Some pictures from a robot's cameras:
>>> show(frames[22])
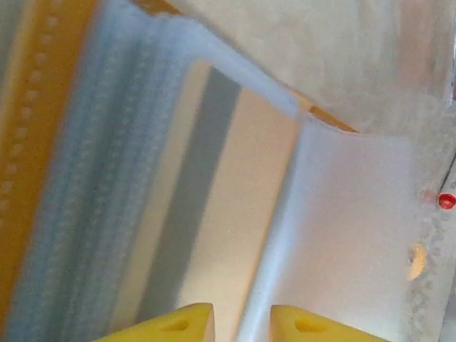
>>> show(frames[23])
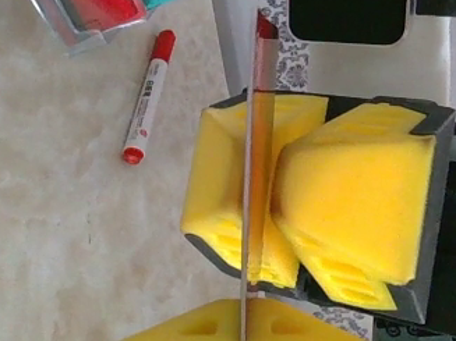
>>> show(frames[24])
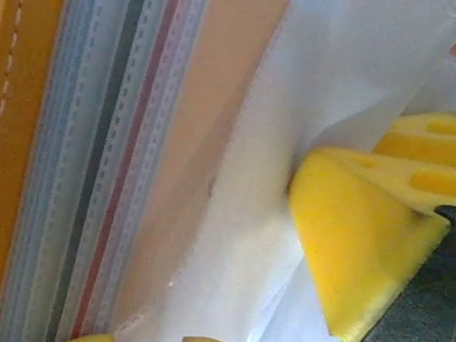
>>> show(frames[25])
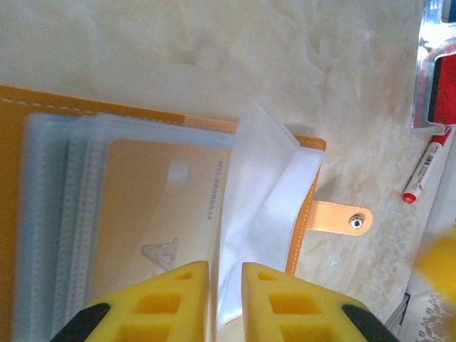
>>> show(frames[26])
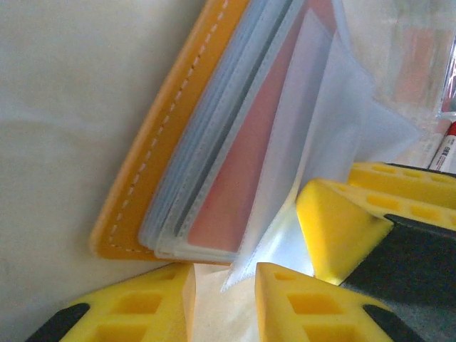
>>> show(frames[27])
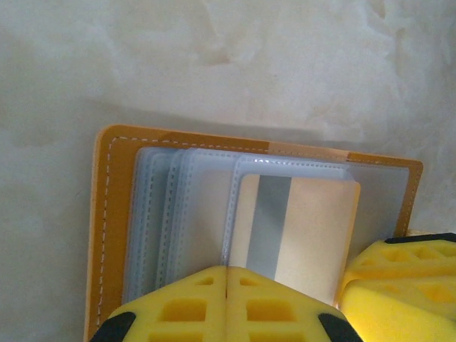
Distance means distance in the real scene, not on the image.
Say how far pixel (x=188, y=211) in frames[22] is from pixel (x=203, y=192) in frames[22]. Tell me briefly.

About 0.006 m apart.

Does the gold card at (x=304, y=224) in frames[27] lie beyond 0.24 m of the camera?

No

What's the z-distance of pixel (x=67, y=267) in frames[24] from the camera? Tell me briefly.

Its depth is about 0.088 m.

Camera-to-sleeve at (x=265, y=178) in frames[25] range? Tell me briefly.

The sleeve at (x=265, y=178) in frames[25] sits about 0.138 m away.

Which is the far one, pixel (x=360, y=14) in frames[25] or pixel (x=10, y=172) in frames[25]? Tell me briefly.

Pixel (x=360, y=14) in frames[25] is further.

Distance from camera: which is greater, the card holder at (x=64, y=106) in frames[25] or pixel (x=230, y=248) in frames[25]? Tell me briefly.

Pixel (x=230, y=248) in frames[25] is deeper.

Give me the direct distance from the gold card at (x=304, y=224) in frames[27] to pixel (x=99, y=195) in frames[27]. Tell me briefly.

The distance is about 0.069 m.

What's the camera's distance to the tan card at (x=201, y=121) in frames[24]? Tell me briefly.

Roughly 0.099 m.

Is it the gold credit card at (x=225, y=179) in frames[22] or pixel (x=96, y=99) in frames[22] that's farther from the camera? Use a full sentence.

The gold credit card at (x=225, y=179) in frames[22], it's more distant.

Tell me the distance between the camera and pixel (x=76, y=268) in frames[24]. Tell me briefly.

Approximately 0.090 m.

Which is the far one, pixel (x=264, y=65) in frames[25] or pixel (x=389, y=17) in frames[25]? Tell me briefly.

Pixel (x=389, y=17) in frames[25] is the farther one.

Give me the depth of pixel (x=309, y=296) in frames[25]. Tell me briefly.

0.069 m or so.

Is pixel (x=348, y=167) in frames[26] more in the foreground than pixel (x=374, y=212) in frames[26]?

No

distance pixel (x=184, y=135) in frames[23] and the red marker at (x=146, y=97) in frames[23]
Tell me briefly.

Roughly 0.091 m.

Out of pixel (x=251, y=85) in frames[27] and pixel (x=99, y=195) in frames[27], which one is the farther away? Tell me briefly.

pixel (x=251, y=85) in frames[27]

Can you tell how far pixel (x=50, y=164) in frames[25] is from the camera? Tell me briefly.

The camera is 0.075 m from pixel (x=50, y=164) in frames[25].

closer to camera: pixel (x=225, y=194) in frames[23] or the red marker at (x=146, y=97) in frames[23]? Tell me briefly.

The nearer one is pixel (x=225, y=194) in frames[23].

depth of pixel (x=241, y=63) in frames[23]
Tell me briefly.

The depth is 0.724 m.

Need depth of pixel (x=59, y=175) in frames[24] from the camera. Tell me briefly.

Its depth is about 0.081 m.

